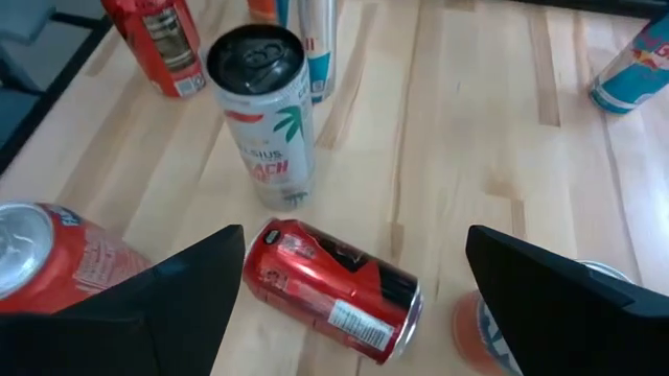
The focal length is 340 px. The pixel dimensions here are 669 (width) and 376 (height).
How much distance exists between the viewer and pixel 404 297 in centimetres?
20.0

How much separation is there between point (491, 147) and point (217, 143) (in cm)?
28.0

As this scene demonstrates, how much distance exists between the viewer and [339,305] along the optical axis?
7.82 inches

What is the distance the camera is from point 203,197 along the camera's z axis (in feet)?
1.04

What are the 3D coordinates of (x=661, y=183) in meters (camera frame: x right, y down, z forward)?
(0.320, -0.002, 0.329)

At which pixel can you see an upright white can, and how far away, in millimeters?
(262,113), 188 millimeters

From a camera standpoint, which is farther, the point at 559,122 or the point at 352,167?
the point at 559,122

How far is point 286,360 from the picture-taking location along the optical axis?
25.6 centimetres

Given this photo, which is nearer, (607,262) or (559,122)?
(607,262)

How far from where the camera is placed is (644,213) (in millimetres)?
314

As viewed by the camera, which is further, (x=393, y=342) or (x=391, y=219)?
(x=391, y=219)

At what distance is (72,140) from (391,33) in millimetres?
378

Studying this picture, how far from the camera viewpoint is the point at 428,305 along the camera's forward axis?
10.85 inches

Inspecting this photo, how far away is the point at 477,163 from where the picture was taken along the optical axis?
338 mm

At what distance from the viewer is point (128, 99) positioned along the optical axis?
14.62 inches

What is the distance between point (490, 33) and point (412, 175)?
23.9cm

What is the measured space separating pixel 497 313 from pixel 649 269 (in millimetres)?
305

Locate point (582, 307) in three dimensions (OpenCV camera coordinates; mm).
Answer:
(48, 23, 64)
